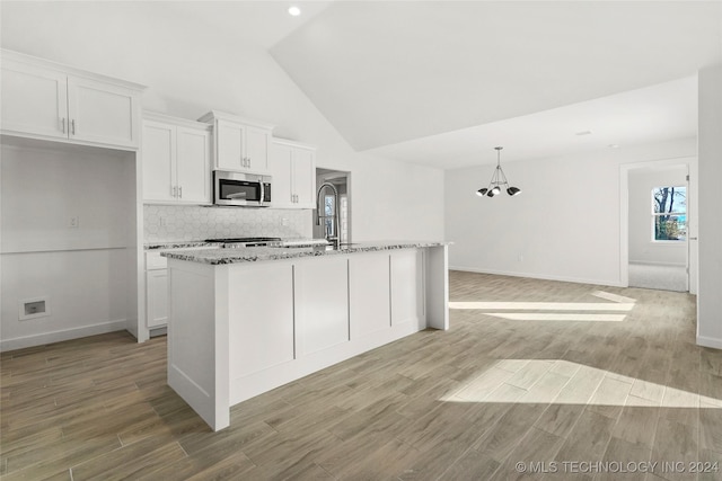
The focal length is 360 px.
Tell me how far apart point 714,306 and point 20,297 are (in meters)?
6.36

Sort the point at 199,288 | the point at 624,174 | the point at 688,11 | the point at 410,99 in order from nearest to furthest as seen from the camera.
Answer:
the point at 199,288 < the point at 688,11 < the point at 410,99 < the point at 624,174

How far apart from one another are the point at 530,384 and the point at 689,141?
5693mm

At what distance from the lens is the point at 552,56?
3.74 meters

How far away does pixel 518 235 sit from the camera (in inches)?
307

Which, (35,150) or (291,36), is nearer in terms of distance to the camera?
(35,150)

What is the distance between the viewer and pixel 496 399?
2258 mm

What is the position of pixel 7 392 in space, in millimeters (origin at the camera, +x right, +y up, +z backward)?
(-2409, -1037, -2428)

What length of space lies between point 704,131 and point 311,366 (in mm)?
4007

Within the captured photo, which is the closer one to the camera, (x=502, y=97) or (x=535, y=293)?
(x=502, y=97)

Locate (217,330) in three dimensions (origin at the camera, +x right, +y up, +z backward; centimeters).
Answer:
(-78, -49, -194)

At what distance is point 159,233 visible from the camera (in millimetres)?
4242

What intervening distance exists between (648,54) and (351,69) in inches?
134

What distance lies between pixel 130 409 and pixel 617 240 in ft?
24.3

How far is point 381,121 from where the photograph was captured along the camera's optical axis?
19.0ft

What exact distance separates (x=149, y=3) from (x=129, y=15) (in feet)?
1.04

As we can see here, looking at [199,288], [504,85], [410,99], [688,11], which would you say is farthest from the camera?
[410,99]

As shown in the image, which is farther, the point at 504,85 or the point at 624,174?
the point at 624,174

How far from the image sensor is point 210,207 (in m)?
4.68

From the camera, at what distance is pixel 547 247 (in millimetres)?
7332

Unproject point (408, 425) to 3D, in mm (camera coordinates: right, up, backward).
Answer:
(266, -1028, -1980)

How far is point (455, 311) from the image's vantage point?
4.59m

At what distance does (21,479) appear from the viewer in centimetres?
157
